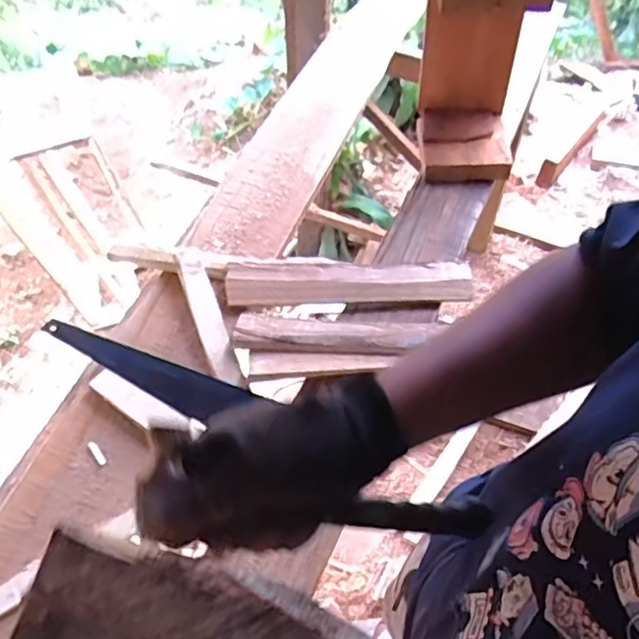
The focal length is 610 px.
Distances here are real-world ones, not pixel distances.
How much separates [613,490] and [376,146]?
2.191 meters

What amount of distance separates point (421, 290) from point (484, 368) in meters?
0.643

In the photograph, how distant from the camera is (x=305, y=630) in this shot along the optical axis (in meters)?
0.285

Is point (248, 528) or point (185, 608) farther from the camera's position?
point (248, 528)

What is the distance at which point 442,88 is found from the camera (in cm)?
124.8

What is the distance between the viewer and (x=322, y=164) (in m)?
1.322

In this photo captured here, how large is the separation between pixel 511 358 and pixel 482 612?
0.169m

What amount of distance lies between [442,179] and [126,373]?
0.712 metres

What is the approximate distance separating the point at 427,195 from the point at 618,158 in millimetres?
1350

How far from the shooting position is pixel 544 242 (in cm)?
196.1

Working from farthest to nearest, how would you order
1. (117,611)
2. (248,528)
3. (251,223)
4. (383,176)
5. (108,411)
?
(383,176), (251,223), (108,411), (248,528), (117,611)

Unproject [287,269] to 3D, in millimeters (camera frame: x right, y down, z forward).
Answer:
(-51, -86, 1077)

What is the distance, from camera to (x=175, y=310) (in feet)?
3.468

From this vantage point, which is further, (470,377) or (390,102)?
(390,102)

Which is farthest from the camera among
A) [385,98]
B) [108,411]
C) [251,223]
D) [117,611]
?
[385,98]

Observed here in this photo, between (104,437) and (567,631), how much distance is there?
78.1 cm

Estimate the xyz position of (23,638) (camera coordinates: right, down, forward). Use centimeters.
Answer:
(-11.6, 12.6, 24.8)

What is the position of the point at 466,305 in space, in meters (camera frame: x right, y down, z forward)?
(0.256, -0.025, 1.035)

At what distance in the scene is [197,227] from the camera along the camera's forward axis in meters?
1.178

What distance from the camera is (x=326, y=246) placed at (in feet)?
7.152

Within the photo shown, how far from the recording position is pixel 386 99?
7.051ft

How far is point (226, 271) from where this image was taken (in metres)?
1.073

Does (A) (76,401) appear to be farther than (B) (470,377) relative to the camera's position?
Yes
